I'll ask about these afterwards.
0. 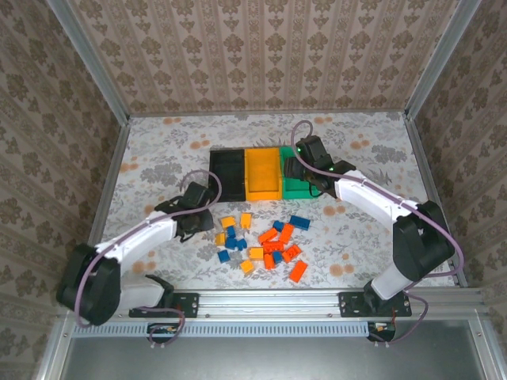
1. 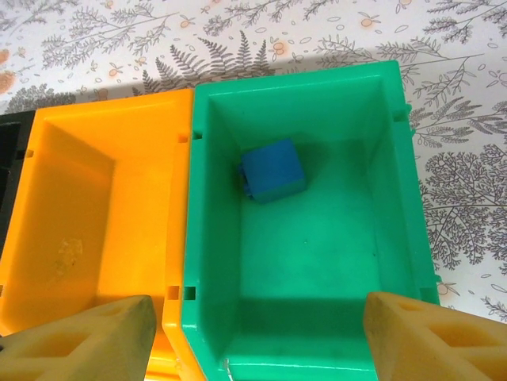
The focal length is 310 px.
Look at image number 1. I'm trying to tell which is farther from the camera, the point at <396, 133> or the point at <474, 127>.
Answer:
the point at <474, 127>
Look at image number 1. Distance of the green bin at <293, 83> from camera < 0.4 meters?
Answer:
yes
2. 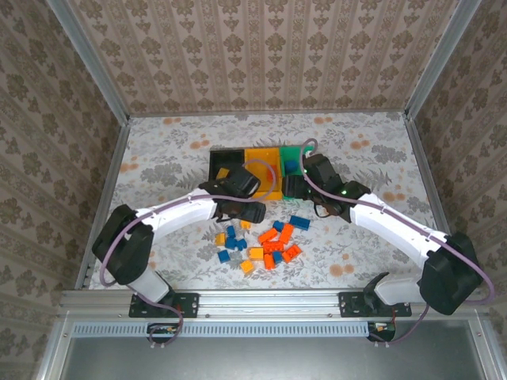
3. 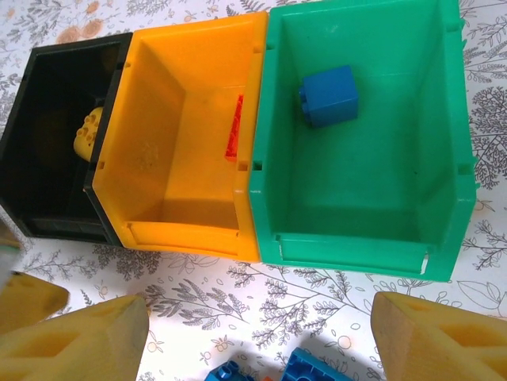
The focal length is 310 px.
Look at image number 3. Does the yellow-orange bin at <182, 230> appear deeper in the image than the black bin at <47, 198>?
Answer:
no
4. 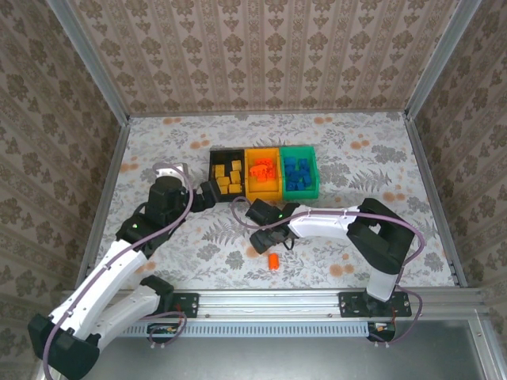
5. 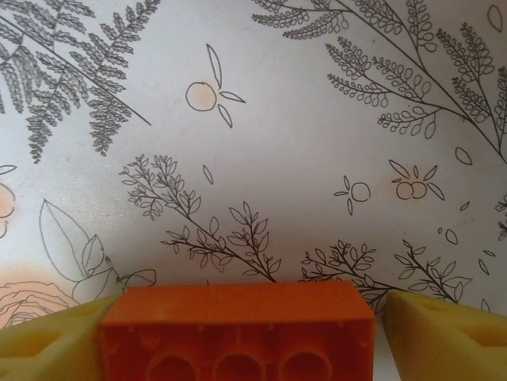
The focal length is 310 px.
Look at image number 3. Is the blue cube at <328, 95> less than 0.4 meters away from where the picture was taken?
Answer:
yes
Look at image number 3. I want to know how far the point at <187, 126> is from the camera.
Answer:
~0.311 meters
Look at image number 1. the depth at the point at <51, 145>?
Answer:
~0.215 meters
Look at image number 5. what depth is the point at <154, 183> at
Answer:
~0.088 meters
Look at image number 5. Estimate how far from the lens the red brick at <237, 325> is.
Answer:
~0.071 meters
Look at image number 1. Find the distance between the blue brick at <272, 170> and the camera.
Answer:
~0.213 meters
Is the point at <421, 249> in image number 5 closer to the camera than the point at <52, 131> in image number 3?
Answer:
yes
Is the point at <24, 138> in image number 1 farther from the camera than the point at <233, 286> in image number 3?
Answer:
no
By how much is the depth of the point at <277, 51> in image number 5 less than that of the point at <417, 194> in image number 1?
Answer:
0.065 meters
